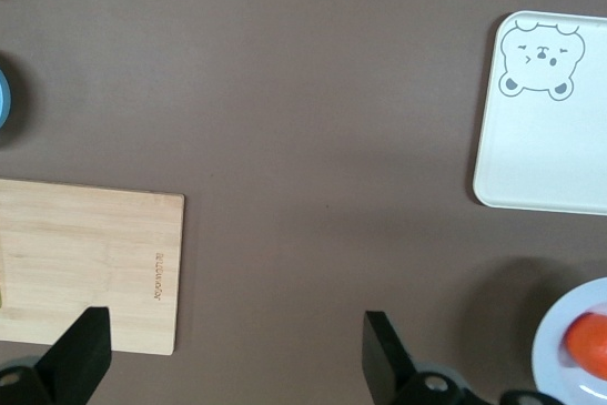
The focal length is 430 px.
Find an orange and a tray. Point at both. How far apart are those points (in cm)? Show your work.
Orange: at (589, 336), depth ≈ 57.8 cm
Tray: at (547, 144), depth ≈ 59.9 cm
Gap in the image plane ≈ 26.5 cm
Depth gap = 59.9 - 57.8 = 2.1 cm
Distance = √(gap in the image plane² + depth gap²) = √(26.5² + 2.1²) = 26.6 cm
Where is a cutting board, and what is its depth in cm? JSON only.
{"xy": [72, 247], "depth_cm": 59.7}
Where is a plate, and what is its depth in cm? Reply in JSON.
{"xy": [589, 395], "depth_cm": 63.1}
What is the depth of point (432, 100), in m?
0.591
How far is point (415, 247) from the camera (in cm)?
62.1
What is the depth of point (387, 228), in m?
0.616
